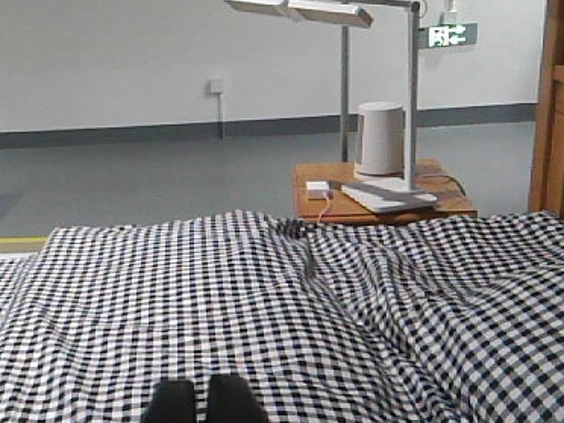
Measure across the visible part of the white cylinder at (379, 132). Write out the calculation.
True size ~ 18.4 cm
Edge pixels: (378, 174), (381, 101)
Size in the image = sqrt((381 - 378)**2 + (174 - 101)**2) = 73 px
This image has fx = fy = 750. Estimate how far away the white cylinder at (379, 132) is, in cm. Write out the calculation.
Depth = focal length * true size / size in the image = 750 * 18.4 / 73 = 189.0 cm
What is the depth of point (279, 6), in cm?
151.5
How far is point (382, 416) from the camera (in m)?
0.832
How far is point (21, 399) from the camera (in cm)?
88.6
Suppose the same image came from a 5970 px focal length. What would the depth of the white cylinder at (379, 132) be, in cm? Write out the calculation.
Depth = focal length * true size / size in the image = 5970 * 18.4 / 73 = 1504.8 cm
